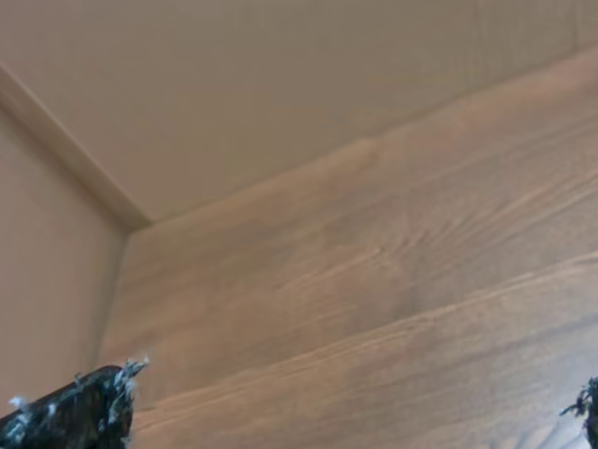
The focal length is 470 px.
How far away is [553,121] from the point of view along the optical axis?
0.640 meters

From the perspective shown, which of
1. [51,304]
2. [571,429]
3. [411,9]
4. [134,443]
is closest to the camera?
[571,429]

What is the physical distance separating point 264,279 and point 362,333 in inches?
7.49

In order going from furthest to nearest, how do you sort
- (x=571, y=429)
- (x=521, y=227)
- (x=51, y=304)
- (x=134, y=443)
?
(x=51, y=304)
(x=134, y=443)
(x=521, y=227)
(x=571, y=429)

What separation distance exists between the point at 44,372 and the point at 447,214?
23.32 inches

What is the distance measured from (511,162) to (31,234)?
71.7 centimetres

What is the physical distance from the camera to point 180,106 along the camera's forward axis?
2.552ft

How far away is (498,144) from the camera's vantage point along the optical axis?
66.1 centimetres

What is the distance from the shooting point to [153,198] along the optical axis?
0.902 metres

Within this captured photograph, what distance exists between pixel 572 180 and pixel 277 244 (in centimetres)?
42.8

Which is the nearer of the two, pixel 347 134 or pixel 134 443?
pixel 134 443

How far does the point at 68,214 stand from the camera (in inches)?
33.83

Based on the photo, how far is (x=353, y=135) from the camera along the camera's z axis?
2.682 ft

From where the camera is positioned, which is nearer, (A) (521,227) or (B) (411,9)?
(A) (521,227)

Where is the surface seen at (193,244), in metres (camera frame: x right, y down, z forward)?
(-0.176, 0.035, 0.836)

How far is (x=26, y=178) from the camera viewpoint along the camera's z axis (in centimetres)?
80.2

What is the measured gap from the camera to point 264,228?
77.8 centimetres

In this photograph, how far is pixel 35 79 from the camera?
29.35 inches

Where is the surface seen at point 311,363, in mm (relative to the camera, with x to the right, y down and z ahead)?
(16, 168, 572)

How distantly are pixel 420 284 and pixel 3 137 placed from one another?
2.190 ft

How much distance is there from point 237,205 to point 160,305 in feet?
0.687

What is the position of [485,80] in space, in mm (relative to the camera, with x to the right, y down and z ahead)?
(309, -239, 749)

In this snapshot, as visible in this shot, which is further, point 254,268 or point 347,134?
point 347,134
